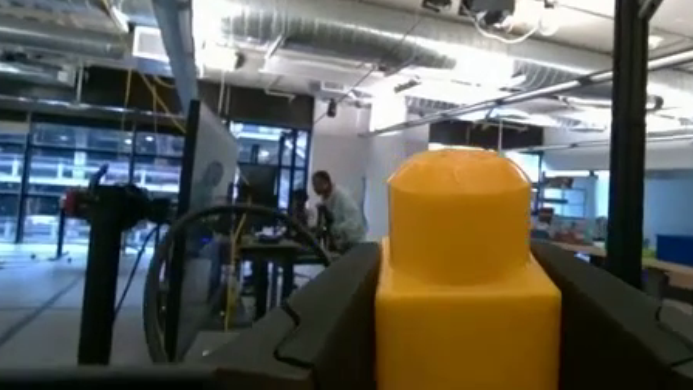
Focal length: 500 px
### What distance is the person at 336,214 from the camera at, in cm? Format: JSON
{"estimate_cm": 391.7}

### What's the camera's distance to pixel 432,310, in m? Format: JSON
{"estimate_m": 0.083}

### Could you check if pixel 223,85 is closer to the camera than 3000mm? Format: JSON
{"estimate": false}

